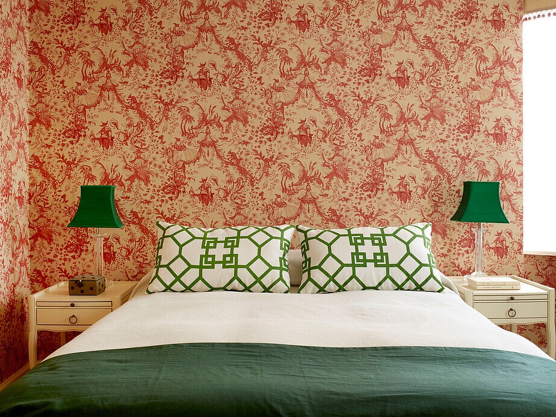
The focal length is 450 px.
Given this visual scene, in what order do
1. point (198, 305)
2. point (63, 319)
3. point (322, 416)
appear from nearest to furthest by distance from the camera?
point (322, 416)
point (198, 305)
point (63, 319)

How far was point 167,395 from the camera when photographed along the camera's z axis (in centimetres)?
124

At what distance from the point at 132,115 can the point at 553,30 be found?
2735 millimetres

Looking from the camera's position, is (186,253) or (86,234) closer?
(186,253)

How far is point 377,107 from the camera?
2910 millimetres

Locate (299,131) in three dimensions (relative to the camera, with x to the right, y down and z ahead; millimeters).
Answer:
(141, -495, 2908)

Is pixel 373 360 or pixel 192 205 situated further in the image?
pixel 192 205

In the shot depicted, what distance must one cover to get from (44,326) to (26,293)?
0.50 m

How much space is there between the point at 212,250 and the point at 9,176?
132 centimetres

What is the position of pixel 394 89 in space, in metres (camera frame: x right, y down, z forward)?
(0.75, -0.76, 2.91)

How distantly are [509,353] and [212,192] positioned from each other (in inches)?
75.8

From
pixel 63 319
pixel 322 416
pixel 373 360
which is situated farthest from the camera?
pixel 63 319

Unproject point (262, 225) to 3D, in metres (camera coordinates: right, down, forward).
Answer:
(-0.10, 0.11, 2.94)

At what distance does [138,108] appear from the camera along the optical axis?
9.51 ft

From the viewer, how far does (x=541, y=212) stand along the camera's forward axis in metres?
2.97

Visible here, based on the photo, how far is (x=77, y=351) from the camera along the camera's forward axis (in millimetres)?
1578

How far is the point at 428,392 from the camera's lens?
4.10 ft

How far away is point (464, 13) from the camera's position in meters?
2.90

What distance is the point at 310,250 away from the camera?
254 cm

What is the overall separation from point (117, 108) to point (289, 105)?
3.63ft

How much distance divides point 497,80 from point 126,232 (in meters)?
2.59

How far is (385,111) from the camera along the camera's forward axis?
291 centimetres

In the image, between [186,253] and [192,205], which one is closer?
[186,253]
